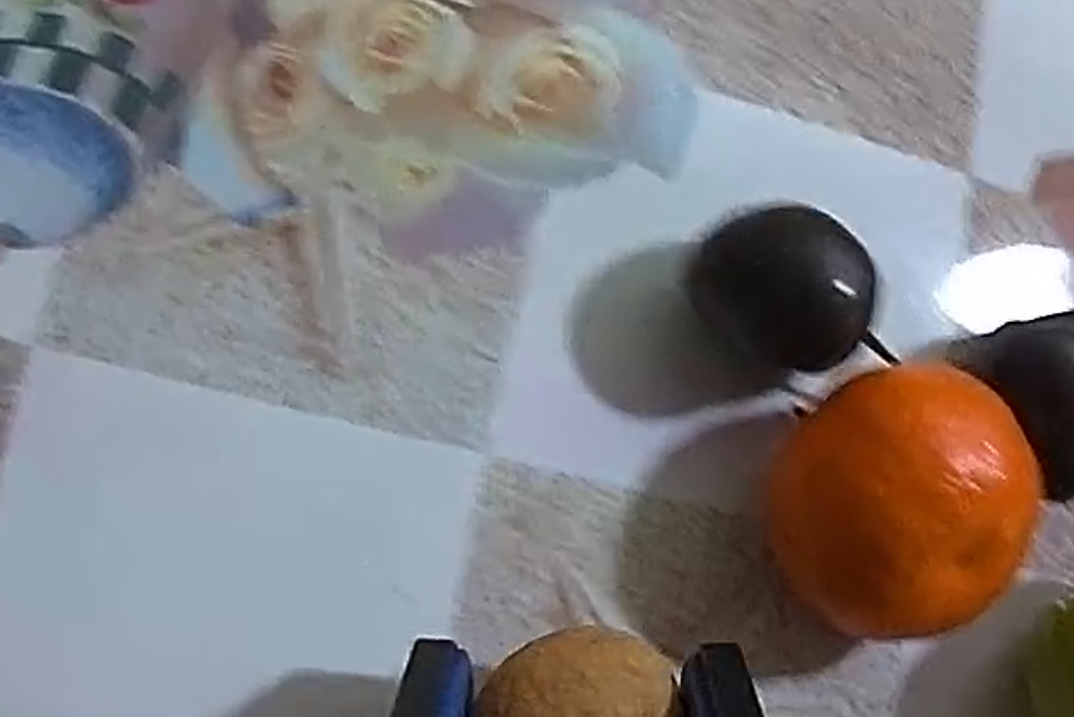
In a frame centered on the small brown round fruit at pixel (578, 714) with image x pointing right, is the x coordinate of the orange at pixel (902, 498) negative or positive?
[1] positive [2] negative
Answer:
1
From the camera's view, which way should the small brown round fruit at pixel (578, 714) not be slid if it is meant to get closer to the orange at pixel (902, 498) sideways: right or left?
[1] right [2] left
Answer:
2
